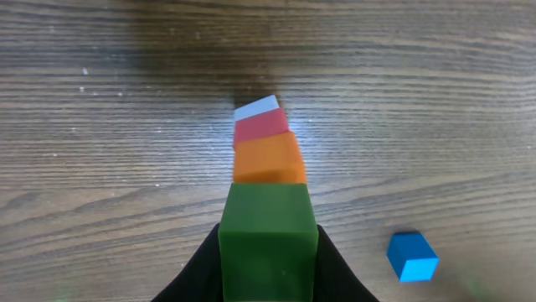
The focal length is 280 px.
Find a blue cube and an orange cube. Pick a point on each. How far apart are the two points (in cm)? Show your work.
Blue cube: pixel (414, 259), depth ~ 20.6 cm
Orange cube: pixel (269, 162), depth ~ 10.4 cm
Gap in the image plane ~ 13.4 cm
Depth gap = 20.6 - 10.4 = 10.2 cm
Total distance = sqrt(gap in the image plane**2 + depth gap**2) = sqrt(13.4**2 + 10.2**2) = 16.8 cm
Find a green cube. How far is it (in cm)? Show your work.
Position in the image: (269, 231)
Opposite edges: (219, 242), (316, 242)
Size in the image = 316 - 219 = 97 px
Actual size ~ 2.6 cm
Distance = focal length * actual size / size in the image = 280 * 2.6 / 97 = 7.5 cm
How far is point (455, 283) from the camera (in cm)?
26.6
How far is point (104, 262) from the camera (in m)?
0.222
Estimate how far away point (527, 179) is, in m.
0.206
